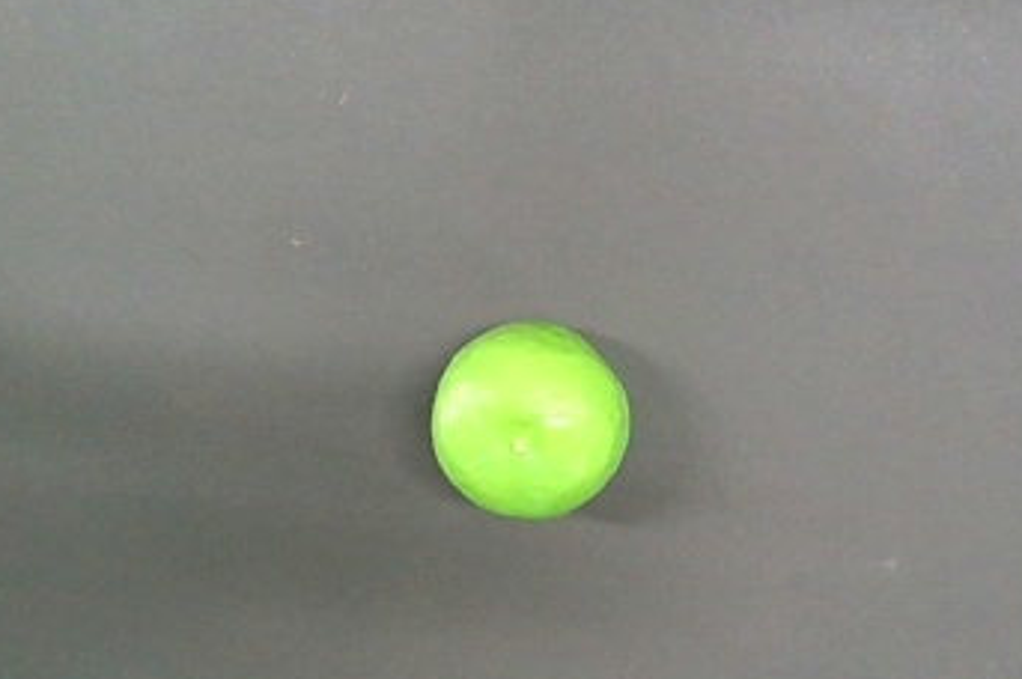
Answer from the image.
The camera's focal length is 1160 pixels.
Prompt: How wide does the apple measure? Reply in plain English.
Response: I'd say 7.5 cm.

